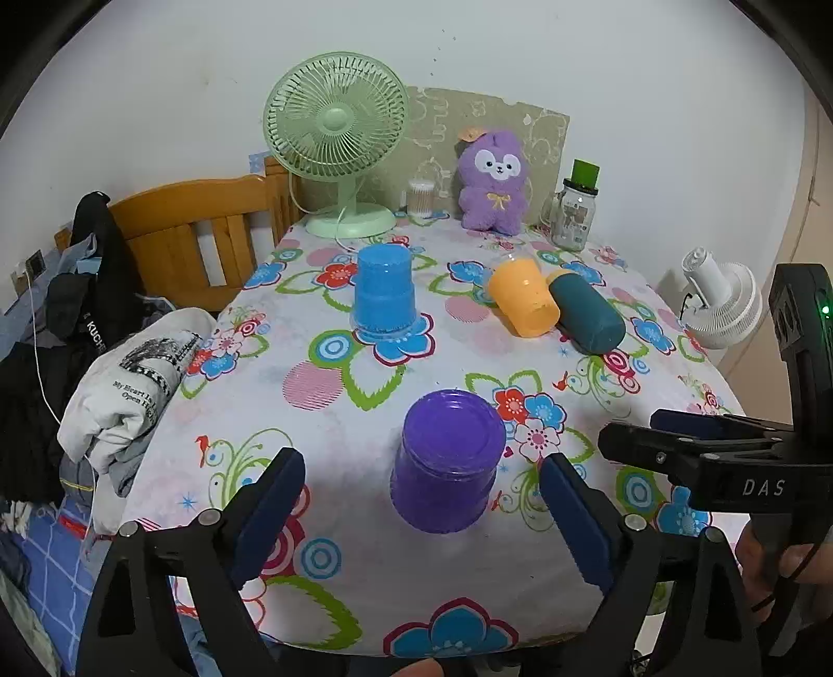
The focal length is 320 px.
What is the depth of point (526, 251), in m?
0.532
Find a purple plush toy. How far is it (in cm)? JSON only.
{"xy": [493, 172], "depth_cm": 51.3}
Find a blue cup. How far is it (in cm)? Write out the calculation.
Position in the image: (383, 304)
Opposite edges: (385, 243), (385, 335)
Span in pixels = 335 - 243 = 92 px
True span ~ 9.3 cm
Distance = focal length * true span / span in pixels = 320 * 9.3 / 92 = 32.3 cm
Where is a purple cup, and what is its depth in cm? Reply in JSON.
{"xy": [449, 452], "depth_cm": 14.8}
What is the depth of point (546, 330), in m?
0.341
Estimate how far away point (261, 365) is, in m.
0.288
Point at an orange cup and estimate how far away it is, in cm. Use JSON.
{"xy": [516, 285], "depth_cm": 32.5}
